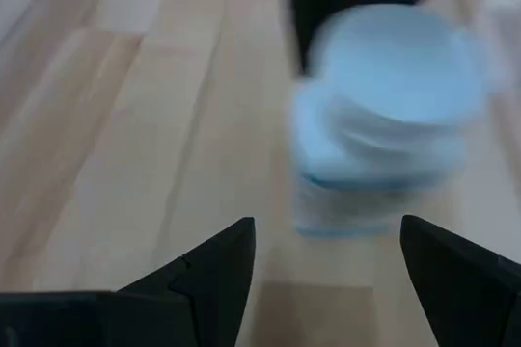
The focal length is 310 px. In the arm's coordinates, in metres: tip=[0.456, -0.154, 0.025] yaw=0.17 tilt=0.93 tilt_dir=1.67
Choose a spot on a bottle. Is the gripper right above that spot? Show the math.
Bottle: pixel (389, 97)
Going straight down, the gripper lands at: (328, 231)
Offset right in the picture ≈ 0.006 m
Offset up in the picture ≈ 0.012 m
Picture right, in the arm's axes = (cos(yaw), sin(yaw)) = (cos(0.17), sin(0.17)) = (0.986, 0.169)
Picture up, in the arm's axes = (-sin(yaw), cos(yaw)) = (-0.169, 0.986)
Move = offset right × picture right + offset up × picture up = 0.006 × (0.986, 0.169) + 0.012 × (-0.169, 0.986) = (0.004, 0.013) m
Target = tip + move = (0.456, -0.154) + (0.004, 0.013) = (0.460, -0.141) m
Length of the move = √(0.004² + 0.013²) = 0.014 m
Lined up (within 0.02 m)? 0.014 < 0.02, so yes
